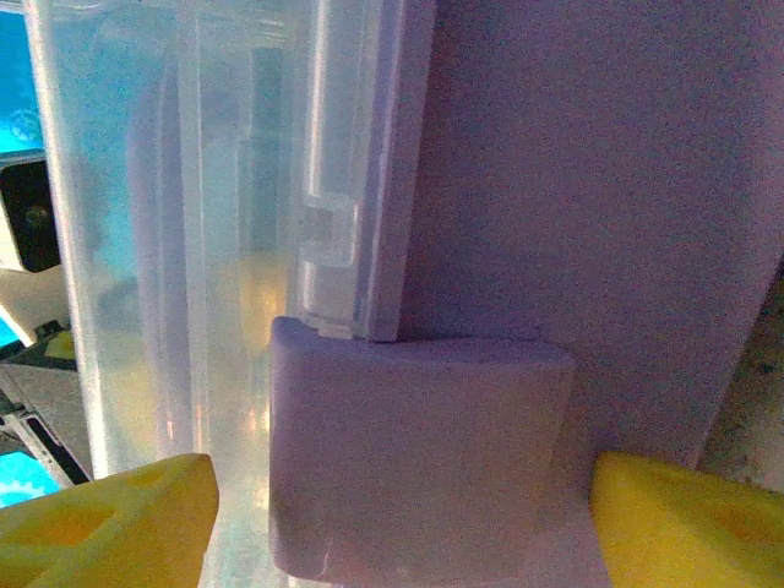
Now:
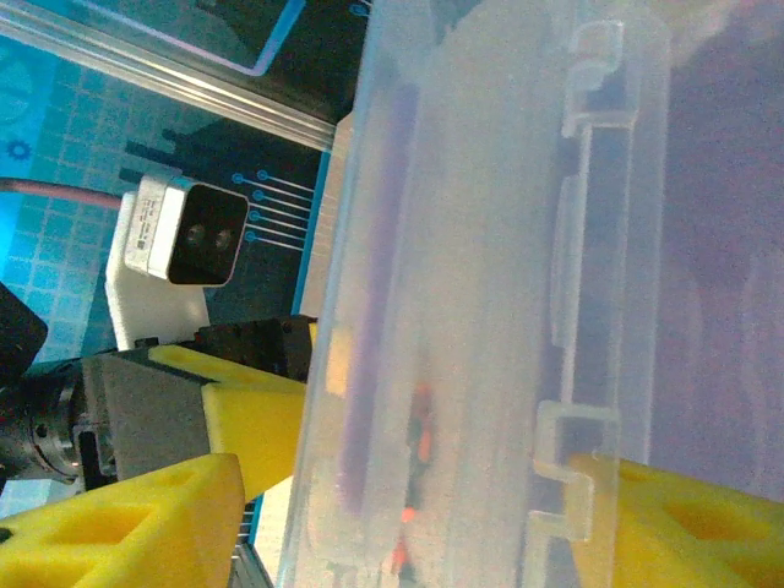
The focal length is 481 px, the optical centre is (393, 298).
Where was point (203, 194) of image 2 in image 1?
moved
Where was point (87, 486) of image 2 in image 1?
moved
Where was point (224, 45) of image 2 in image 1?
out of view
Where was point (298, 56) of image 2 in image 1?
out of view
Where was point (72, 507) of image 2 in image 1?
on the gripper
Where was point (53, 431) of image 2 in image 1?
out of view
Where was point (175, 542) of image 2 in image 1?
on the gripper
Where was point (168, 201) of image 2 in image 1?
out of view
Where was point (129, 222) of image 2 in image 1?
out of view
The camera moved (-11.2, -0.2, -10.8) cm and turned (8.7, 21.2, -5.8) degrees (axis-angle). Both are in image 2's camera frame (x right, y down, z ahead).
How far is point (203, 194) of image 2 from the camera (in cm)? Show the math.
Same point in image 1: it moved, so can't triangulate
Estimated depth ≈ 18.9 cm
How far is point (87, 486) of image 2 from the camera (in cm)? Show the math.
Same point in image 1: it moved, so can't triangulate
Estimated depth ≈ 14.1 cm
